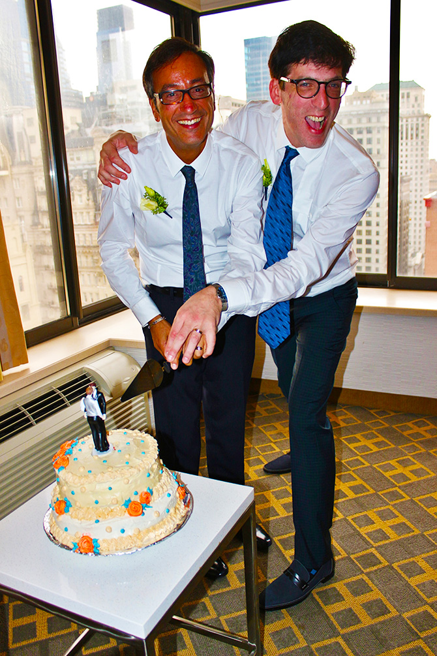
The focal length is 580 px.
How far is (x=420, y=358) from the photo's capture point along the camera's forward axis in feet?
9.98

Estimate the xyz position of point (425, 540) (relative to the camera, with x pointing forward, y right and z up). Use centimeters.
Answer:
(213, 77, -79)

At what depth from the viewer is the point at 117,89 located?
3.34 m

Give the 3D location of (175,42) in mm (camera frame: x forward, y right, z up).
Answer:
(1689, -127, 836)

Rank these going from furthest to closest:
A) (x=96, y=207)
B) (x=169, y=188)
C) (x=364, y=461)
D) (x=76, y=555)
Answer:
1. (x=96, y=207)
2. (x=364, y=461)
3. (x=169, y=188)
4. (x=76, y=555)

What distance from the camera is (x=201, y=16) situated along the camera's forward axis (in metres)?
3.83

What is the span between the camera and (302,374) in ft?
5.84

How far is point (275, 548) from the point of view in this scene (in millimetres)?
2137

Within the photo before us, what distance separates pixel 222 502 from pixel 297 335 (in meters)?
0.70

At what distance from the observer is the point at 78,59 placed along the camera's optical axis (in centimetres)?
300

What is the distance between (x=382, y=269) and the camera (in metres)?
3.60

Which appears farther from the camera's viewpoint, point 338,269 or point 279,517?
point 279,517

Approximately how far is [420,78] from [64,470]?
9.97 feet

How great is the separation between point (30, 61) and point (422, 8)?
213cm

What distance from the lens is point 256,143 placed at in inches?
77.9

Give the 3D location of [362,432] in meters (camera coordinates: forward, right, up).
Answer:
(3.05, 0.77, -0.55)

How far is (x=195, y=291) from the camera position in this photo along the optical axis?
1812 millimetres

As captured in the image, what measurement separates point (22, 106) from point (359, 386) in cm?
225

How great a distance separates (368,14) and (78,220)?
204cm

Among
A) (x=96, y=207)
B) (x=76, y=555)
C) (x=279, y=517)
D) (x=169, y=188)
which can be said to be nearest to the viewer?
(x=76, y=555)

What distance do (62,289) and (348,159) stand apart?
1.79 metres

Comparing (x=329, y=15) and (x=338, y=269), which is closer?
(x=338, y=269)

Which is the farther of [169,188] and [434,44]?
[434,44]
